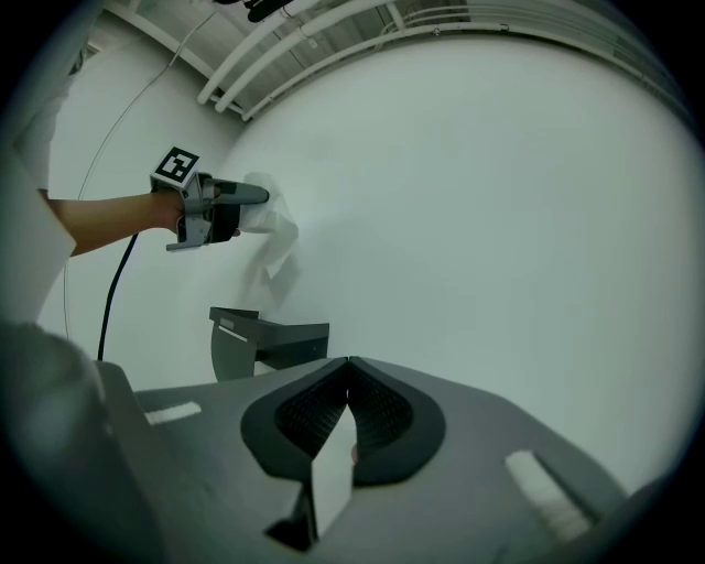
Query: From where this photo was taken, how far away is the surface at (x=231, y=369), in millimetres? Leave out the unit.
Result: 193
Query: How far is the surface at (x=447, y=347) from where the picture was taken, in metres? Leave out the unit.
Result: 0.186
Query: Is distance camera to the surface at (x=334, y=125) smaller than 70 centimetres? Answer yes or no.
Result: Yes.
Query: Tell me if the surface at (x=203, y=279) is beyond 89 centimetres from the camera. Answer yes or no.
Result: No.
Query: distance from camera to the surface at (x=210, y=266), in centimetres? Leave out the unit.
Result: 52.5
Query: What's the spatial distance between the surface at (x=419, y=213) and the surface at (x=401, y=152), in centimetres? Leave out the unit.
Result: 14.7
